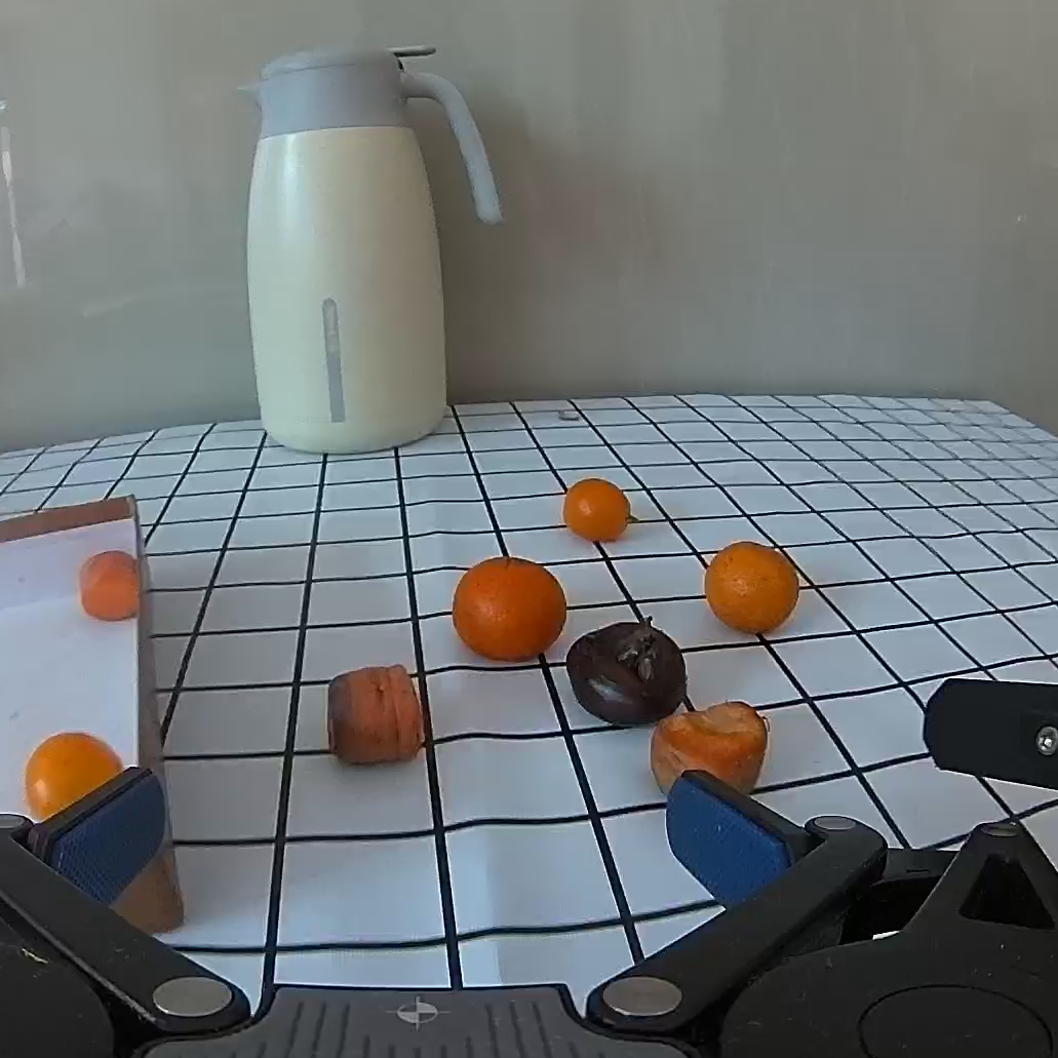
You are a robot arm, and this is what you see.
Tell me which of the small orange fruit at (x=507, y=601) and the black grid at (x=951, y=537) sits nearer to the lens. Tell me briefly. The small orange fruit is closer.
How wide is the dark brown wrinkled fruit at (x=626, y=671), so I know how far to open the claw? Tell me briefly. Maybe 39 millimetres.
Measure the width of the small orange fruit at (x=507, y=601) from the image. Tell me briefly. Roughly 42 millimetres.
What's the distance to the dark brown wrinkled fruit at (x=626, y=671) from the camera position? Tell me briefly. Estimated at 248 millimetres.
